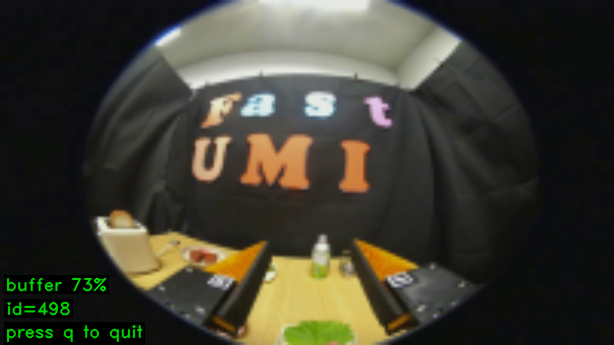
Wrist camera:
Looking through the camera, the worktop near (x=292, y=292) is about 32.6 cm away.
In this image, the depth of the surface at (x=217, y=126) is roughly 88.3 cm.
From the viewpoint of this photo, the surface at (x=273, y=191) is 79.0 cm away.
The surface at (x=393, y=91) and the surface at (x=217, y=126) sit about 135.9 cm from each other.
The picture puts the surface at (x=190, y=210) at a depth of 82.6 cm.
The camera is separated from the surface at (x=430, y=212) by 74.0 cm.
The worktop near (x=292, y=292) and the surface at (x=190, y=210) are 92.8 cm apart.
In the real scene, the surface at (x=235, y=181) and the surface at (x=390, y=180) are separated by 86.5 cm, point to point.
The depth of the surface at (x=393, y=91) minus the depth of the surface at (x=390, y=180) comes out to 14.0 cm.
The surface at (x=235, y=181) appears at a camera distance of 80.5 cm.
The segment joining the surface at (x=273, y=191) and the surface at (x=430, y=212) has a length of 93.6 cm.
